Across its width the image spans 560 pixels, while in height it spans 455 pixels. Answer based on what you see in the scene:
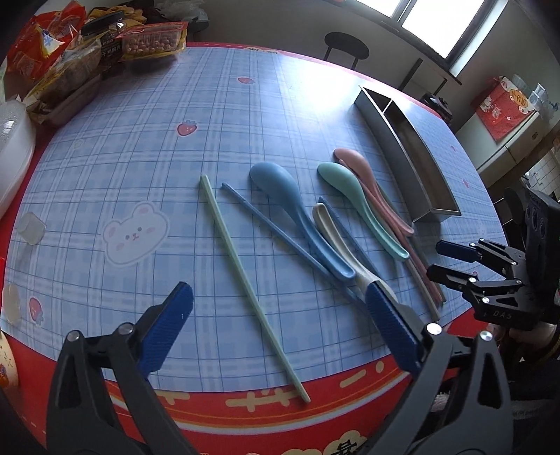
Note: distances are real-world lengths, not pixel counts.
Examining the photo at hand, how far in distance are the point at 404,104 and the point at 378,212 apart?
1.592ft

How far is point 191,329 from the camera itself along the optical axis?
14.2cm

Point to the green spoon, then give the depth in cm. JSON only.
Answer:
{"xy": [357, 200], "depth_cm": 22.7}

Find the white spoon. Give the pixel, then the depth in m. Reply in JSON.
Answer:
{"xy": [336, 242], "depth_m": 0.203}

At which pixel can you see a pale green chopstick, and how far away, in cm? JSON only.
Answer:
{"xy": [245, 277], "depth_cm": 16.8}

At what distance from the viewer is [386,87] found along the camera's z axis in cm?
51.0

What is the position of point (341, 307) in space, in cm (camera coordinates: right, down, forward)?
(5.6, 7.5, 18.2)

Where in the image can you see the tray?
[410, 154]

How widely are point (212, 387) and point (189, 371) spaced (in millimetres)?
21

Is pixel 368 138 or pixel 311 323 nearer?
pixel 311 323

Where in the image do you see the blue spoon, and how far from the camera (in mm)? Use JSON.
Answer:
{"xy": [298, 217], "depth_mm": 202}

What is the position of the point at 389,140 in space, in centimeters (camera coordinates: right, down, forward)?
(17.0, -13.2, 29.0)

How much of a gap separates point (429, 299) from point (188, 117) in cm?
37.5

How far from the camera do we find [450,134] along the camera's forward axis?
21.19 inches

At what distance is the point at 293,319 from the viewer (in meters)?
0.167

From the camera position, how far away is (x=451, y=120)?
99.7 centimetres

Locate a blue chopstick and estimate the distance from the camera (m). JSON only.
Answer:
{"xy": [277, 228], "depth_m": 0.194}

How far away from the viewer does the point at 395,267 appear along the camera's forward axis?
21.7cm

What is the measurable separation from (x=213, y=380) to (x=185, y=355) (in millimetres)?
29

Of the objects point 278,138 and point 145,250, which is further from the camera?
point 278,138

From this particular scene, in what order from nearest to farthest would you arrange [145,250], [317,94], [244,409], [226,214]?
1. [244,409]
2. [145,250]
3. [226,214]
4. [317,94]

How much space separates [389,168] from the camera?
29.5cm

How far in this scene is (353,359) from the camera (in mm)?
162
